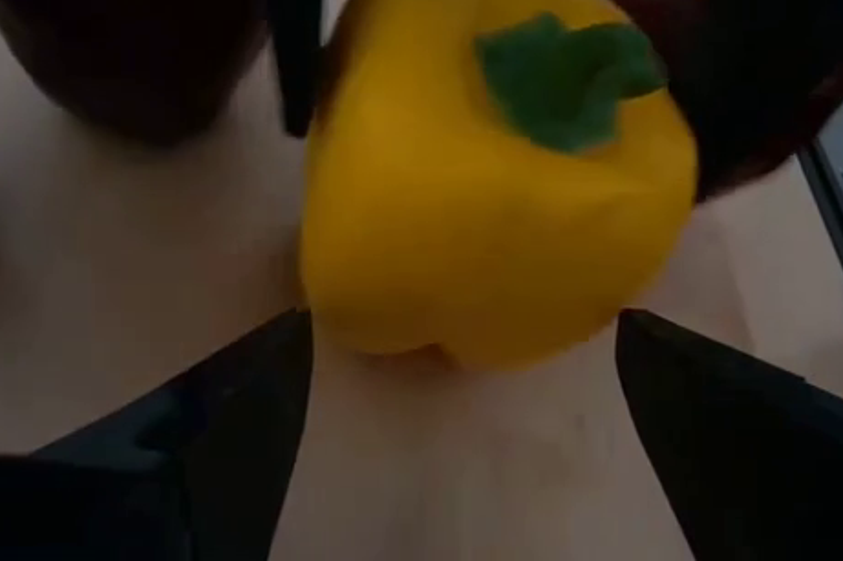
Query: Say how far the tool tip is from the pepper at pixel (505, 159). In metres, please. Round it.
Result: I'd put it at 0.04 m.
